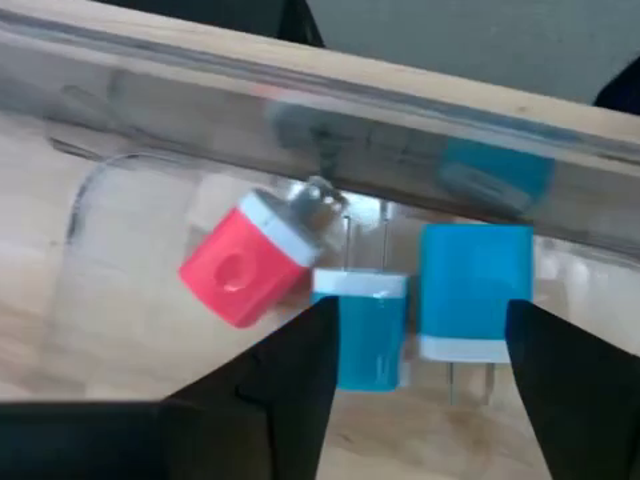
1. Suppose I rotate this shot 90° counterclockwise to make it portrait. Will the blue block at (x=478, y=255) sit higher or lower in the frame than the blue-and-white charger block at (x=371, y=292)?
higher
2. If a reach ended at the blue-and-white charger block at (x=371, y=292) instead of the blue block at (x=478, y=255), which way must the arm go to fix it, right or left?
right
